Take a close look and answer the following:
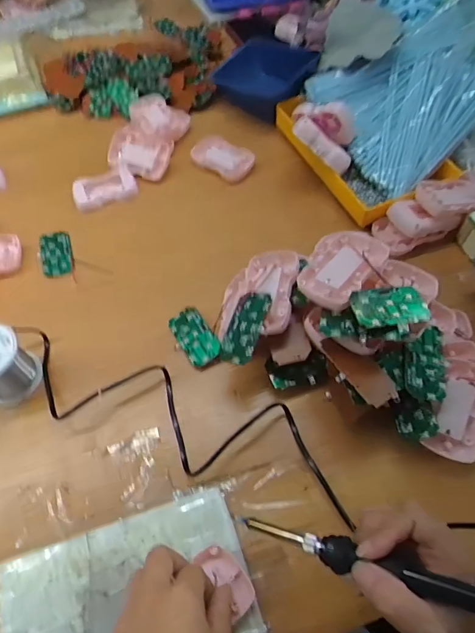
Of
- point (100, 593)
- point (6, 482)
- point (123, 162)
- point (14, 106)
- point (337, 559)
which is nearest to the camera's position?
point (337, 559)

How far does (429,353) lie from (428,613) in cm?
20.8

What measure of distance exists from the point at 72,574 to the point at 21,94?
0.685m

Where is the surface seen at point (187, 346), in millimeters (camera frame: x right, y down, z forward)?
(-55, 33, 469)

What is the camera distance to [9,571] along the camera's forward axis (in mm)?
363

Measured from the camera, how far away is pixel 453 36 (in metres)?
0.515

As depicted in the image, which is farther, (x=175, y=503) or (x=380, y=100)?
(x=380, y=100)

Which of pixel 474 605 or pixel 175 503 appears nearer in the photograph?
pixel 474 605

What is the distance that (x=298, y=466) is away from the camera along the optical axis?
0.402 metres

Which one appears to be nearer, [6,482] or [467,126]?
[6,482]

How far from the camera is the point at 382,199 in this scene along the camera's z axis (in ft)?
1.726

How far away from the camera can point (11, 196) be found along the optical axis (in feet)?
1.968

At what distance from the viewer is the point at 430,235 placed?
50.2cm

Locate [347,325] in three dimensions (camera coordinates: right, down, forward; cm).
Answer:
(9.5, 0.8, 36.7)

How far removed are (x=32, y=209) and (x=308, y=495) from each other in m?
0.515

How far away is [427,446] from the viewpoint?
0.388m

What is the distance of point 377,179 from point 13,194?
497 mm

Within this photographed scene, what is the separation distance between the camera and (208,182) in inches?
23.44

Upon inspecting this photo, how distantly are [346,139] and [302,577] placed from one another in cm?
50.1

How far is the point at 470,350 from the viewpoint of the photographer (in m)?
0.418

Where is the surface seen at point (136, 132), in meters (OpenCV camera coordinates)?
(-0.145, -0.263, 0.610)

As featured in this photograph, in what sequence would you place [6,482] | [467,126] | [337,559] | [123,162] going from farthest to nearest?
1. [123,162]
2. [467,126]
3. [6,482]
4. [337,559]

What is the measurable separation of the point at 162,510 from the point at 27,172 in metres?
0.501
